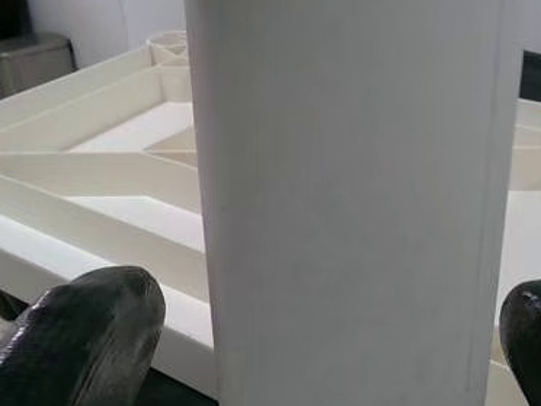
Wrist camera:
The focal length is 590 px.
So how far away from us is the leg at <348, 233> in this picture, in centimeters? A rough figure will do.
I'd say 7 cm.
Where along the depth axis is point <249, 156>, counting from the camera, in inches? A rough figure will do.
3 in.
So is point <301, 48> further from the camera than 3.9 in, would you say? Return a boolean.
false
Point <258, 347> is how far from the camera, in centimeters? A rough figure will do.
Depth: 8 cm.
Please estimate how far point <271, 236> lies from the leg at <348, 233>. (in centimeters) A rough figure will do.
Looks like 1 cm.
